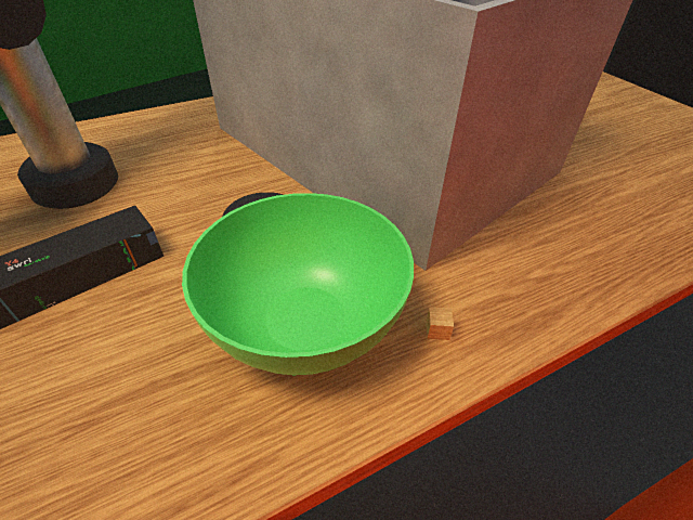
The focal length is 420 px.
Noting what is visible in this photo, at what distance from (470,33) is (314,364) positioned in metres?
0.226

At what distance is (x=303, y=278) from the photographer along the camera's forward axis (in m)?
0.387

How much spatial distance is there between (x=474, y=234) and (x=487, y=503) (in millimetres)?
950

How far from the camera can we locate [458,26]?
265mm

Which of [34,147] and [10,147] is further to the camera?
[10,147]

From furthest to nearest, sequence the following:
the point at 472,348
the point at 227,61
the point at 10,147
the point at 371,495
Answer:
the point at 371,495 → the point at 10,147 → the point at 227,61 → the point at 472,348

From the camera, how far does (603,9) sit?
0.368 m

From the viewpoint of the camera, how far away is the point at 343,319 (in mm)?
357

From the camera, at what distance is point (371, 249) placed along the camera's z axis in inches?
14.45

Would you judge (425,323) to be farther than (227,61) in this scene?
No

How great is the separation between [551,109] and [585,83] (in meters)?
0.062

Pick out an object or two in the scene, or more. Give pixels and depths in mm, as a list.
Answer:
- cube (440,323): 337 mm
- bowl (298,282): 385 mm

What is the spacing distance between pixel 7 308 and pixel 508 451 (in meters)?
1.221

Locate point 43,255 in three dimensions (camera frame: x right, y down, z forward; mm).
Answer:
(-257, -4, 360)

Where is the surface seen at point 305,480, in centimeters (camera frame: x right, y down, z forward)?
(-2.6, 14.0, 27.0)

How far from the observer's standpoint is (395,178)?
0.375m

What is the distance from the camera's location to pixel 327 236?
1.266ft

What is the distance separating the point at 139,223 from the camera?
0.391 metres
